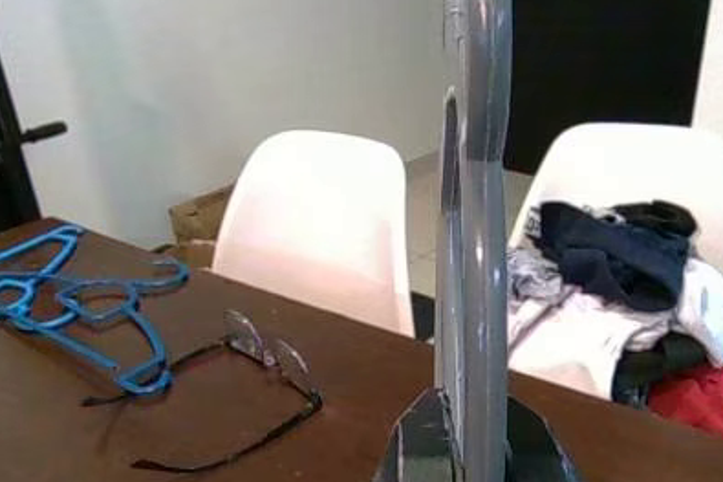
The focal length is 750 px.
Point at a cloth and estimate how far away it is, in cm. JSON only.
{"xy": [625, 262], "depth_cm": 88.0}
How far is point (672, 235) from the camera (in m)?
0.968
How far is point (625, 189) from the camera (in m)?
1.045
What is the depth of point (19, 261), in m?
0.811
